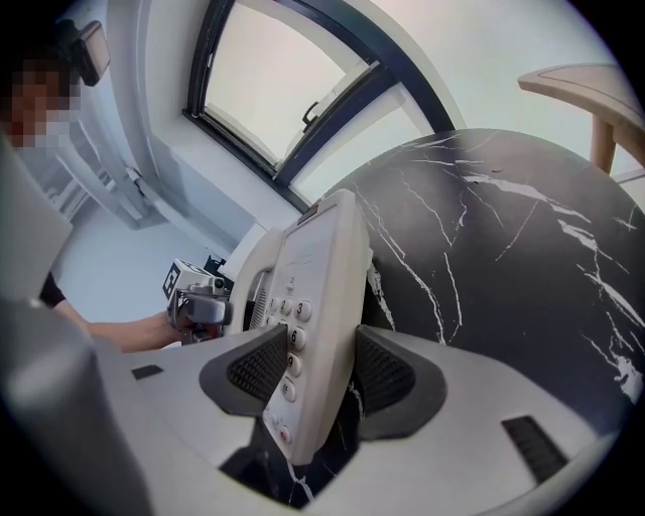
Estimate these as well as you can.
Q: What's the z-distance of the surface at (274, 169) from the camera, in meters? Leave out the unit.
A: 0.889
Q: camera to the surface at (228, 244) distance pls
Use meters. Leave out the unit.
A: 1.316
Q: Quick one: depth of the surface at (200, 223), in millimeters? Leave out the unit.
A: 1160
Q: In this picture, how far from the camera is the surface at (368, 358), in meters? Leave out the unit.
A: 0.077
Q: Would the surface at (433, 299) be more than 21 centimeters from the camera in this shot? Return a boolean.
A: False
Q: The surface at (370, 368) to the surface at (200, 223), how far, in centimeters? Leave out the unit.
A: 163.0
